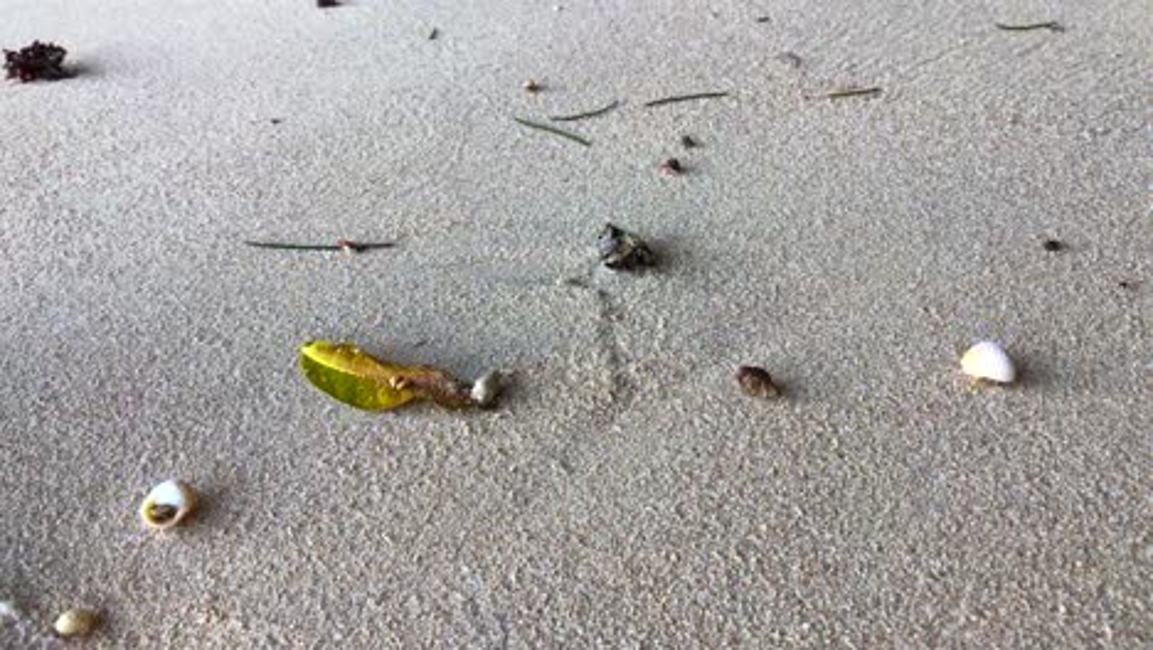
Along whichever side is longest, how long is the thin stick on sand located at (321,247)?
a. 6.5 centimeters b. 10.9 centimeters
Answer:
a.
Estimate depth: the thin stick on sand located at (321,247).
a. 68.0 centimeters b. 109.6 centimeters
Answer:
a.
